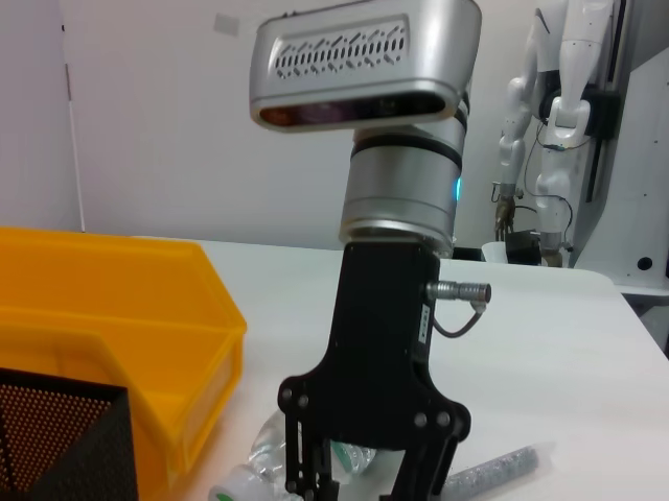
> Estimate depth: the spot at pixel <145, 71>.
A) 10.5 inches
B) 30.1 inches
C) 17.8 inches
B
> Depth reading at the spot at pixel <20, 452>?
A) 12.2 inches
B) 8.6 inches
A
> How much more depth does the spot at pixel <594, 300> have than the spot at pixel <652, 356>?
A) 2.7 inches
B) 4.3 inches
C) 7.0 inches
B
> From this vantage point, how far off is the spot at pixel <73, 136>?
A) 5.4 inches
B) 17.5 inches
C) 31.5 inches
D) 9.7 inches
C
> Work out how far the spot at pixel <20, 452> is from the spot at pixel <145, 71>.
A) 45.2 inches
B) 21.9 inches
B
> Distance of the spot at pixel <558, 78> from the lens?
A) 40.9 inches
B) 209.4 inches
C) 70.4 inches
D) 121.5 inches
C
> Taking depth into account, what's the distance between the spot at pixel <652, 356> and the spot at pixel <592, 146>?
A) 56.7 inches
B) 101.0 inches
C) 31.8 inches
A
> Give the depth of the spot at pixel <592, 146> relative to the camera.
A) 150.1 inches
B) 73.1 inches
B
